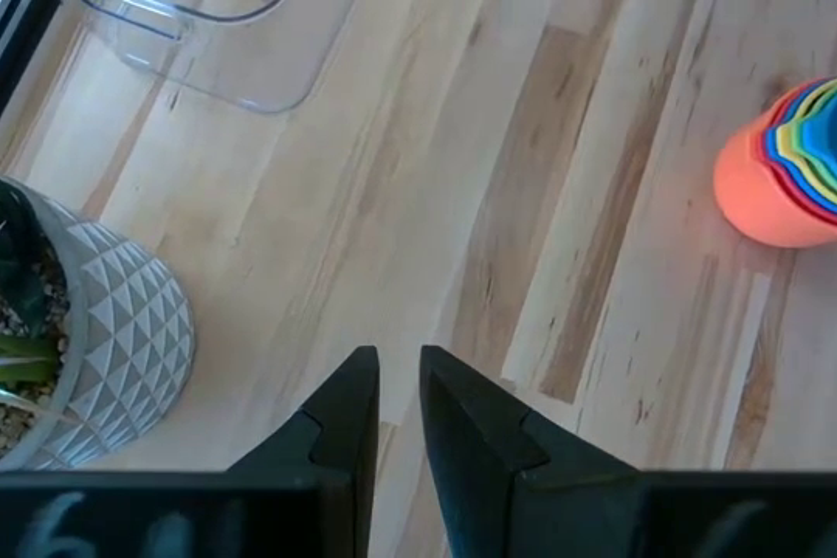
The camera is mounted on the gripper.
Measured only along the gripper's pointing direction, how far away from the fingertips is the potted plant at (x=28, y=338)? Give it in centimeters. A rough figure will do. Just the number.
6
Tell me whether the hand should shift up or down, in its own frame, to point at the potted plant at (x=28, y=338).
down
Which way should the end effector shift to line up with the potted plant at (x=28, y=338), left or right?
left
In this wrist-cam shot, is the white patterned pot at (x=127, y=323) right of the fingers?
no
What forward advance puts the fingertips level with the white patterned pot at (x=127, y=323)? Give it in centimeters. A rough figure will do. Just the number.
10
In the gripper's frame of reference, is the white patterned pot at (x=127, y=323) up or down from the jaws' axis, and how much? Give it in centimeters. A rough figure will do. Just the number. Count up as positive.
-3
